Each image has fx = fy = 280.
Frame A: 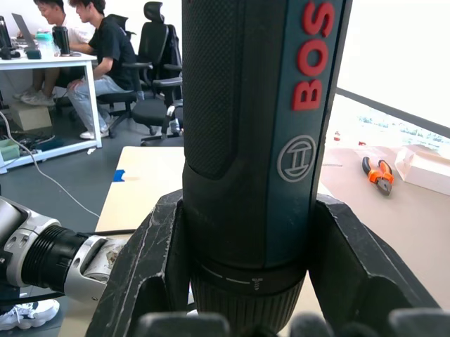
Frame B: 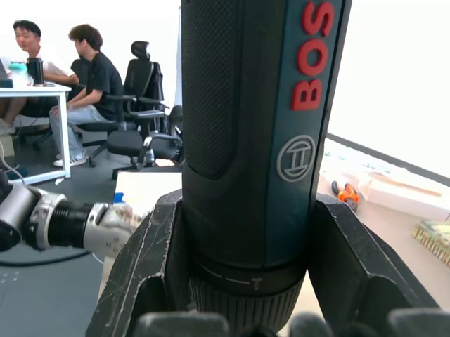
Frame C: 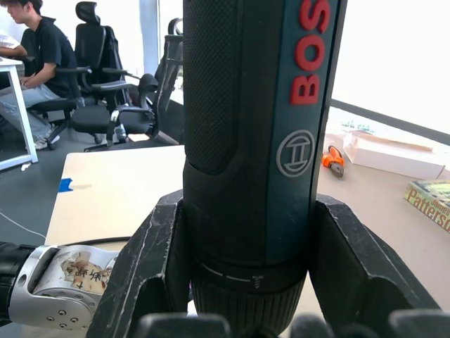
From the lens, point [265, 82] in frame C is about 5.6 cm away.
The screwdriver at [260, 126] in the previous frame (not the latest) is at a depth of 5.7 cm.
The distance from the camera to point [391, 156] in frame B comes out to 97.6 cm.
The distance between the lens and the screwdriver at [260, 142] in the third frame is 6.0 cm.
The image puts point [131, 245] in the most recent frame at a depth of 6.5 cm.
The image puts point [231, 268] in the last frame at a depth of 7.3 cm.
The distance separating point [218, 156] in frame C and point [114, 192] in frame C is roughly 41.6 cm.
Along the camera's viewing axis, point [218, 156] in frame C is 6.3 cm out.
